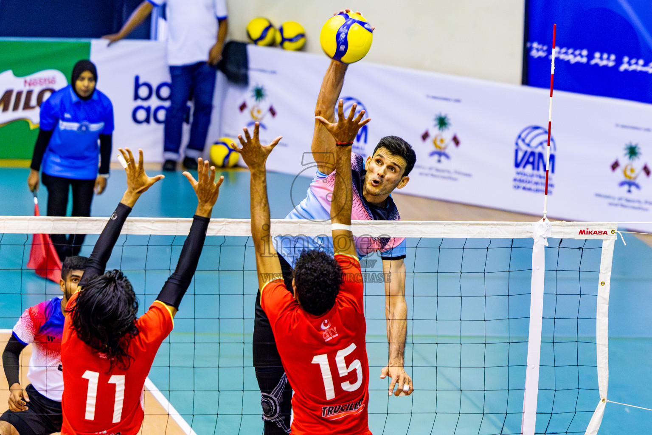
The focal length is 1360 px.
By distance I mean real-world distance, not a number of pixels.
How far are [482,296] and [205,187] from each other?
27.4ft

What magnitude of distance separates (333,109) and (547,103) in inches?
520

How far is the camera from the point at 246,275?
53.4ft

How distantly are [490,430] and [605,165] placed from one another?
10.6m

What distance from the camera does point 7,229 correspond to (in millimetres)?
8141

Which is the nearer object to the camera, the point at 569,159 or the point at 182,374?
the point at 182,374

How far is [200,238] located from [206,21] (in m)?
17.9

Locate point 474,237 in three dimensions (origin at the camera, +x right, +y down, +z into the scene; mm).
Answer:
(959, 127, 8742)

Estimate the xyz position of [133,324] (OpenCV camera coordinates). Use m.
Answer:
(-0.89, 0.49, 6.27)

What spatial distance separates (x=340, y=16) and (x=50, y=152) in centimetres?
665

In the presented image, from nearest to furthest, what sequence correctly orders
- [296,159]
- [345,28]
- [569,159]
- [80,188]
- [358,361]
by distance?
[358,361] < [345,28] < [80,188] < [569,159] < [296,159]

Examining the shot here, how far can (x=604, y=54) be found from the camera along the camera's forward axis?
69.9 feet

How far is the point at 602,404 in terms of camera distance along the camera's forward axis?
900 cm

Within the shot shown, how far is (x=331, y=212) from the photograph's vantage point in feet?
24.7

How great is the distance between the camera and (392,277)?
8.52 meters

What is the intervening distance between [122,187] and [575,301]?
9176 mm

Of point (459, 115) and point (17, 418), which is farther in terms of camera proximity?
point (459, 115)

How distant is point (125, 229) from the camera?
8.25 meters

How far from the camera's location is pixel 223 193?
2192 centimetres

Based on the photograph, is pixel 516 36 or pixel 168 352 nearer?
pixel 168 352

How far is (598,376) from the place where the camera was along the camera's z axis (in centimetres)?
886

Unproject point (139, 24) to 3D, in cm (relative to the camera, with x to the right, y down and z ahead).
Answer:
(-375, -387, 2728)

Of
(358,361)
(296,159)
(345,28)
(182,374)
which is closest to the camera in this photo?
(358,361)
